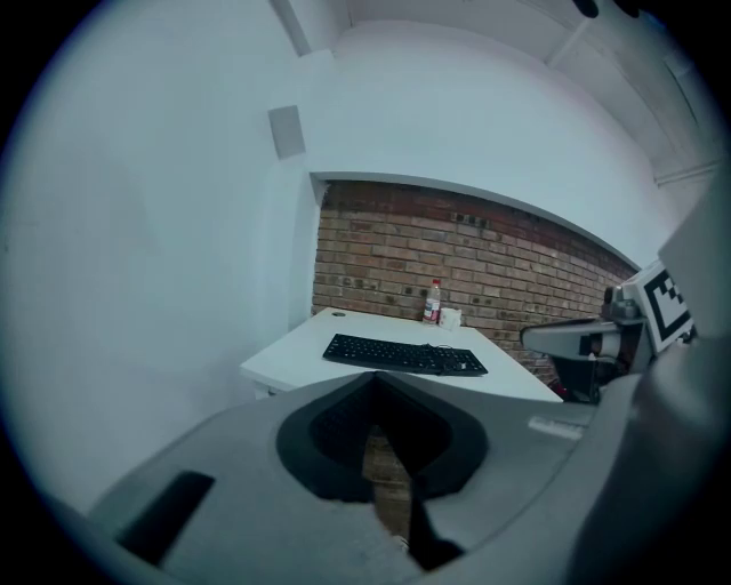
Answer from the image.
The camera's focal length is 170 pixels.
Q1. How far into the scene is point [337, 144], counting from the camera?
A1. approx. 65.1 centimetres

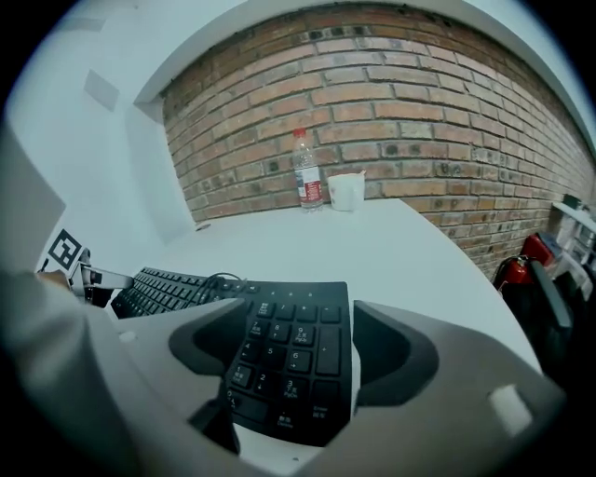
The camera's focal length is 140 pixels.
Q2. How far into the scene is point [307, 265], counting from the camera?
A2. approx. 20.9 centimetres

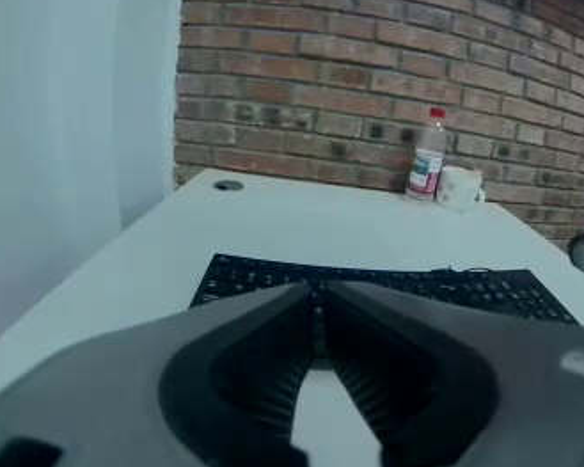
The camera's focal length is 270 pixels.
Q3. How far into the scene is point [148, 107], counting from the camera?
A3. approx. 50.1 centimetres

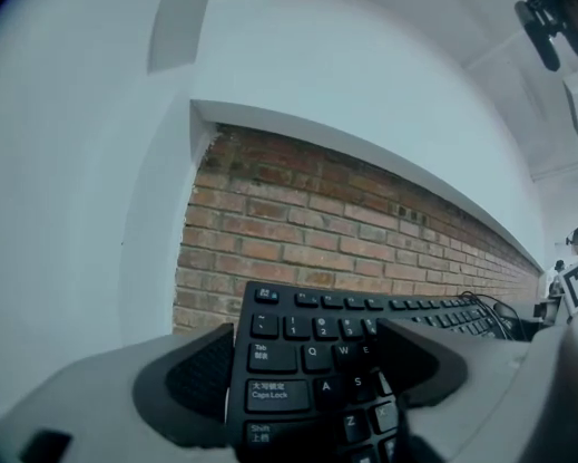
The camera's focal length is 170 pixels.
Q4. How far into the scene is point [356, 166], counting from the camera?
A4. approx. 55.8 centimetres

